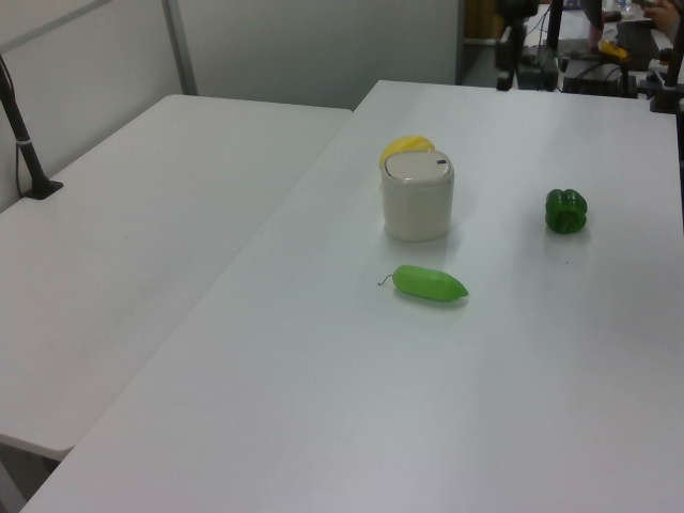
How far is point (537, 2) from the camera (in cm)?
107.4
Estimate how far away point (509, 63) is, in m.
1.103
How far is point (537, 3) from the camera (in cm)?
107.5
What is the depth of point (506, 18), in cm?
108.2
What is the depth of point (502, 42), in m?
1.074
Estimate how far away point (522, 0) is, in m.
1.062
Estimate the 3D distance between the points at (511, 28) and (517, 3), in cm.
3.9
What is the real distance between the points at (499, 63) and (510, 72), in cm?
3.4
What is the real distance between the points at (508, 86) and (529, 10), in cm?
13.1
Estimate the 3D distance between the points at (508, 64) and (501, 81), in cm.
4.3
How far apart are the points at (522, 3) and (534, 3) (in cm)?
2.5
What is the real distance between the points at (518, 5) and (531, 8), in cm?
2.3
